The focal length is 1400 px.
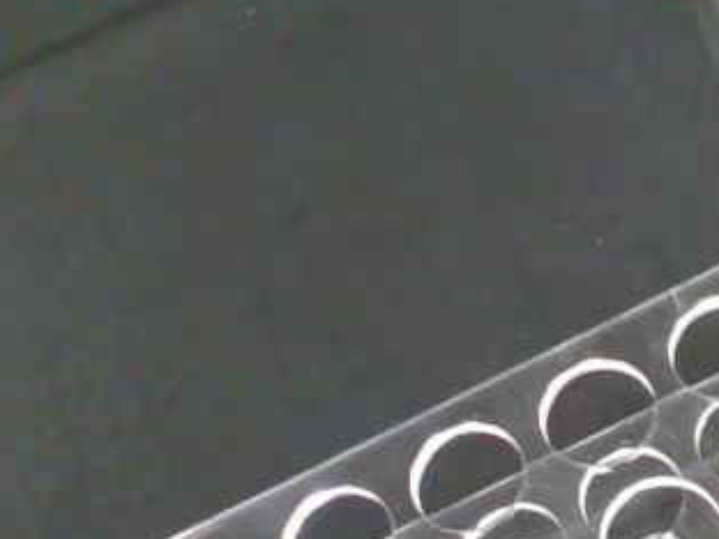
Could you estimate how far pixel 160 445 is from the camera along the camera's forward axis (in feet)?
1.127

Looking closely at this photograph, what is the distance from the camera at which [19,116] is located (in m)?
0.422

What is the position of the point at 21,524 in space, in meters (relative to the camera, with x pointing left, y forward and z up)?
(0.080, 0.345, -0.061)

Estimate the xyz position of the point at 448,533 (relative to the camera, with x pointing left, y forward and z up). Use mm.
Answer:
(-17, 275, -52)

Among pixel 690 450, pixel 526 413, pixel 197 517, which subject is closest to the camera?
pixel 526 413

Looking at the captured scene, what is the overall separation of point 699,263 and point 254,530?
0.135 m

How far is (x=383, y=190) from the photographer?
0.363 metres

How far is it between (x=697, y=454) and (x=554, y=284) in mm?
68

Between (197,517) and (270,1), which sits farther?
(270,1)

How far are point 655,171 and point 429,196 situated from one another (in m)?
0.057

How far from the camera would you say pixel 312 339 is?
0.345 meters

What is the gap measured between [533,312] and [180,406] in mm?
90

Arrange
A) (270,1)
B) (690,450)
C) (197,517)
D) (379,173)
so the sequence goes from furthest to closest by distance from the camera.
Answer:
(270,1) > (379,173) > (197,517) > (690,450)

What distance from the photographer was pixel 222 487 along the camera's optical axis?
0.331m

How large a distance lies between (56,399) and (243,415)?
5.3cm

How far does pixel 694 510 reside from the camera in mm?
273

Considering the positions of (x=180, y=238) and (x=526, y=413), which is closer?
(x=526, y=413)

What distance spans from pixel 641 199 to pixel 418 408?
0.242 feet

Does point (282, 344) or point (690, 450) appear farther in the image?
point (282, 344)

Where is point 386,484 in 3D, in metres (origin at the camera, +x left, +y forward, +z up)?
(-0.004, 0.237, -0.037)

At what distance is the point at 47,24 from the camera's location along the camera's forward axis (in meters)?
0.440

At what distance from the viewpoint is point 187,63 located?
1.349ft

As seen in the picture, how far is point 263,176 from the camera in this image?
378 millimetres
